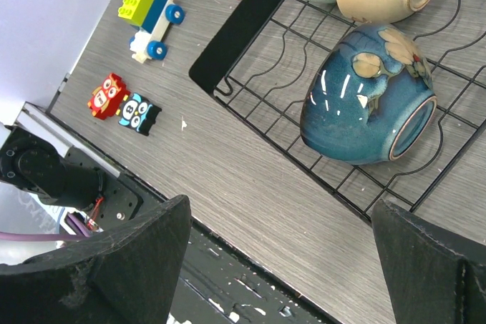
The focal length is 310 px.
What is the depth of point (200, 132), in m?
0.425
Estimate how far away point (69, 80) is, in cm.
57.9
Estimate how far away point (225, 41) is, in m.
0.365
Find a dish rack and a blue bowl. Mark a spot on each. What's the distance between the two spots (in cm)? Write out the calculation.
Dish rack: at (485, 35), depth ≈ 30.2 cm
Blue bowl: at (369, 105), depth ≈ 21.5 cm
Gap in the image plane ≈ 16.4 cm
Depth gap = 30.2 - 21.5 = 8.7 cm
Total distance = √(gap in the image plane² + depth gap²) = √(16.4² + 8.7²) = 18.6 cm
